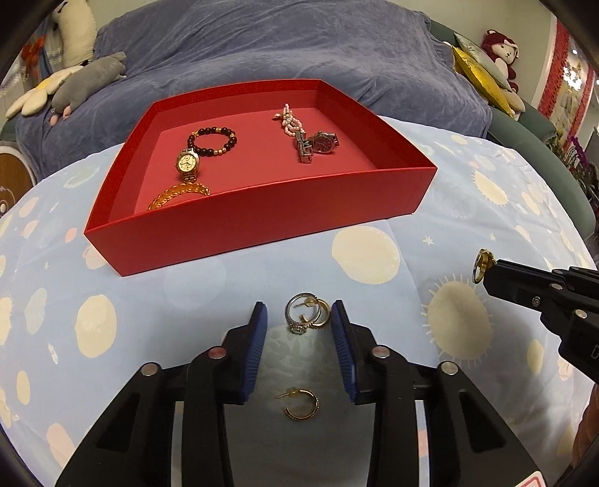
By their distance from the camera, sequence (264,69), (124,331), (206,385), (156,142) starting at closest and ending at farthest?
1. (206,385)
2. (124,331)
3. (156,142)
4. (264,69)

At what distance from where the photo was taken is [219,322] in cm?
12.1

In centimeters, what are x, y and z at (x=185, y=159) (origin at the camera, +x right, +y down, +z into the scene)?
(-10.3, -8.2, 17.6)

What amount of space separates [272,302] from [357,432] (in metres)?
0.088

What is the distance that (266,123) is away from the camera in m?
0.262

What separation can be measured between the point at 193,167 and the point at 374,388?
0.203 meters

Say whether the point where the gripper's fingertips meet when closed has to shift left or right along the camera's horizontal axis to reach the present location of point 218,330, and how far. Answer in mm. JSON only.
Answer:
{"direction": "left", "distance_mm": 46}

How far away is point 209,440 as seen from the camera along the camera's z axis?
40 millimetres

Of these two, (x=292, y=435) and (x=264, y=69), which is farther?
(x=264, y=69)

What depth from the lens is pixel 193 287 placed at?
13.1 cm

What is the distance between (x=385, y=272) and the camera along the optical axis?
14.7 centimetres

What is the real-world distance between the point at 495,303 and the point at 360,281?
12.2 cm

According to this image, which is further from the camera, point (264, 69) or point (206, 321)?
point (264, 69)

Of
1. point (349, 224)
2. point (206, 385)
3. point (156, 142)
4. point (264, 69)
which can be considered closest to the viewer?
point (206, 385)

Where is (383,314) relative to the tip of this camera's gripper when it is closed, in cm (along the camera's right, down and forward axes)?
(5.0, 0.3, 0.0)

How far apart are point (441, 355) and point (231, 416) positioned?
0.126 meters

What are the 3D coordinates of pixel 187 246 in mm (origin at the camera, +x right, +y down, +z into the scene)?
(-69, -3, 129)

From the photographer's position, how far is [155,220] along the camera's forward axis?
0.342ft

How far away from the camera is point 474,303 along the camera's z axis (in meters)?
0.136

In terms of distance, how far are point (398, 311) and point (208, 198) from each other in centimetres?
12.6

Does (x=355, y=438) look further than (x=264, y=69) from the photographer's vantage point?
No

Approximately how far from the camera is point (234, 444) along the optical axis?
0.082m

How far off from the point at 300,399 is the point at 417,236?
0.474ft

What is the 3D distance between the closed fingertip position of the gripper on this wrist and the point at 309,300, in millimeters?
9

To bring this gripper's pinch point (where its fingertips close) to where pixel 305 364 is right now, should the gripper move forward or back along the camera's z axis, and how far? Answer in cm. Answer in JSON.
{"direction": "back", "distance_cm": 1.9}

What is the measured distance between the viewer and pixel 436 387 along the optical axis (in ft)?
0.197

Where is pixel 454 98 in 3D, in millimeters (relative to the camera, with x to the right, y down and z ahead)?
(667, -664, 673)
